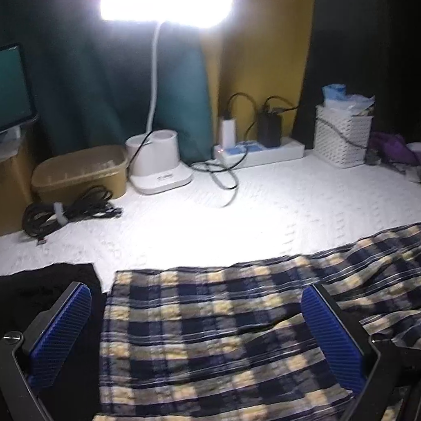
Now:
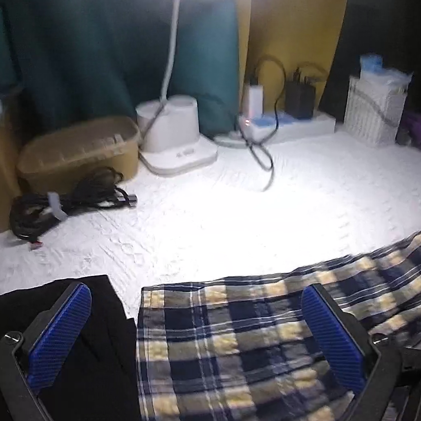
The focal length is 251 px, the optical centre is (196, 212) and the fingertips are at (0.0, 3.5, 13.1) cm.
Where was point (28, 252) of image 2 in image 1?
[35, 246]
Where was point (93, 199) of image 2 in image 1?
[88, 210]
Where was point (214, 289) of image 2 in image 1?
[168, 274]
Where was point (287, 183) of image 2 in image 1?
[247, 201]
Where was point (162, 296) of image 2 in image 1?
[129, 277]
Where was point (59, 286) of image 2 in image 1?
[57, 271]
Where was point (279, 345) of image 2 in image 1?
[212, 317]
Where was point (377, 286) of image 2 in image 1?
[308, 279]
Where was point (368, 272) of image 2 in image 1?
[300, 268]
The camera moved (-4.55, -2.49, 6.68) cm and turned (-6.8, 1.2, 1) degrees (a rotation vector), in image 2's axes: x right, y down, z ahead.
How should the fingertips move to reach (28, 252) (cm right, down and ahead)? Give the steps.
Match in image 1: (35, 246)
Lens distortion: large, but it mostly cancels out here
With the camera's turn undone = (35, 246) rotated by (6.8, -1.2, -1) degrees = (29, 219)
Shift in y = 219 − 252 = -33 px
Pixels from centre = 219 − 212 = 7 px
Depth = (focal length × move down − pixels from centre × move ahead) / shift = (251 × (-2.49) − 7 × 6.68) / (-33) = (-624.99 − 46.76) / (-33) = -671.75 / (-33) = 20.4 cm
Right of the camera ≈ -16.4 cm
Down from the camera ≈ 3.9 cm
From the fingertips = (right, down, depth) − fingertips = (-16.4, 3.9, 20.4) − (0.0, 3.5, 13.1) = (-16.4, 0.4, 7.3) cm
Between the fingers? no
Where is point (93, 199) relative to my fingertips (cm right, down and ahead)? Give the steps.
Match in image 1: (88, 210)
Lens distortion: small
With the camera's turn undone = (88, 210) rotated by (6.8, -1.2, -1) degrees = (81, 182)
Shift in y = 182 − 199 = -17 px
Pixels from centre = 182 − 212 = -30 px
Depth = (focal length × move down − pixels from centre × move ahead) / shift = (251 × (-2.49) − (-30) × 6.68) / (-17) = (-624.99 − (-200.4)) / (-17) = -424.59 / (-17) = 25.0 cm
Right of the camera ≈ -10.9 cm
Down from the camera ≈ -1.3 cm
From the fingertips = (right, down, depth) − fingertips = (-10.9, -1.3, 25.0) − (0.0, 3.5, 13.1) = (-10.9, -4.8, 11.9) cm
Between the fingers? no
